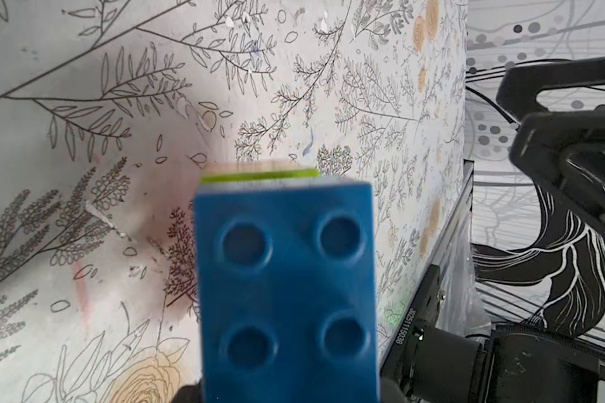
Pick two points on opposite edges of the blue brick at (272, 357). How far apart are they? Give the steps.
True size ≈ 3.1 cm
Opposite edges: (202, 360), (376, 355)
Size in the image = √((376 - 202)² + (360 - 355)²) = 174 px
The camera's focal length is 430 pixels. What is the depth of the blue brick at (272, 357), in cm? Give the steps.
Depth = focal length × true size / size in the image = 430 × 3.1 / 174 = 7.7 cm
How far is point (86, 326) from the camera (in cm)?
13.0
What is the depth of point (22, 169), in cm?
10.9
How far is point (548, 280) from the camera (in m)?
0.667
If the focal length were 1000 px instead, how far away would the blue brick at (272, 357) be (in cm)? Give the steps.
Depth = focal length × true size / size in the image = 1000 × 3.1 / 174 = 17.8 cm
